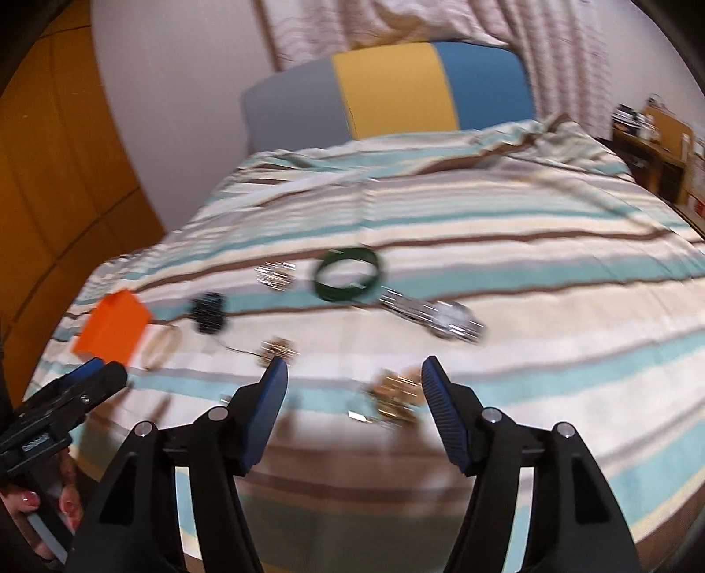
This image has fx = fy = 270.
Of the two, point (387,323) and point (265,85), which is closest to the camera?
Point (387,323)

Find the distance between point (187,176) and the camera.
121.8 centimetres

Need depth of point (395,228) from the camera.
31.0 centimetres

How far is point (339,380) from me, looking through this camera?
18.1 centimetres

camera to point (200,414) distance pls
17.4 centimetres

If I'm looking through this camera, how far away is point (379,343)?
19.8 centimetres

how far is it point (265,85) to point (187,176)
78.1 centimetres

